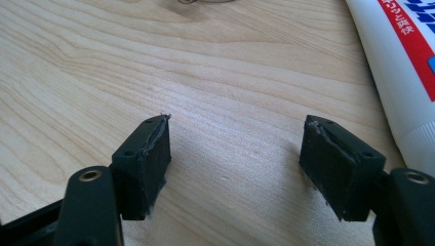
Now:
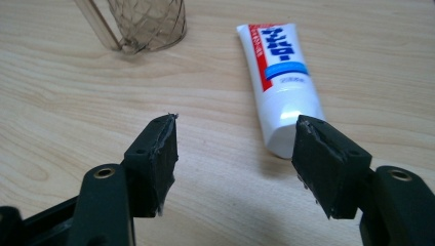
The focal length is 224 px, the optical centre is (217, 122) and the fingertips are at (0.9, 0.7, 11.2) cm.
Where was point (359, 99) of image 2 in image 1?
out of view
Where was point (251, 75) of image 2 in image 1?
[378, 60]
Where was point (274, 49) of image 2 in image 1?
[432, 25]
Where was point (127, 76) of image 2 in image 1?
[178, 35]
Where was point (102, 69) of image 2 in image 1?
[141, 19]
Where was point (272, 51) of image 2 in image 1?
[430, 27]
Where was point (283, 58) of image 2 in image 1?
out of view
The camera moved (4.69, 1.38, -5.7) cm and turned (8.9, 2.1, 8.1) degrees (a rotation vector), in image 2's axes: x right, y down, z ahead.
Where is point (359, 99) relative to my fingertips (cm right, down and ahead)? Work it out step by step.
Match in image 1: out of view, so can't triangulate
Estimated depth ≈ 17.7 cm
Right of the camera ≈ 11.4 cm
Down from the camera ≈ -1.8 cm
Offset = (right, down, depth) - fingertips = (11.4, -1.8, 17.7) - (0.9, 0.7, 11.2) = (10.5, -2.5, 6.5) cm
Is that point where the fingertips would close? no
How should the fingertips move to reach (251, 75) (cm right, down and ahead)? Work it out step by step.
Match in image 1: (378, 60)
Lens distortion: small
With the camera's turn undone = (378, 60) rotated by (-8.9, -2.1, -8.1) degrees = (353, 77)
Parallax in x = 353 - 251 = 102 px
Pixels from centre = 353 - 217 = 136 px
Depth = (focal length × move right - pixels from centre × move ahead) / parallax = (224 × 4.69 - 136 × (-5.7)) / 102 = (1050.56 - (-775.2)) / 102 = 1825.76 / 102 = 17.9 cm
Right of the camera = (x - centre x) × depth / focal length = (251 - 217) × 17.9 / 224 = 2.7 cm
Down from the camera = (y - centre y) × depth / focal length = (75 - 122) × 17.9 / 224 = -3.8 cm
Offset = (right, down, depth) - fingertips = (2.7, -3.8, 17.9) - (0.9, 0.7, 11.2) = (1.8, -4.5, 6.7) cm
Is that point where the fingertips would close? no
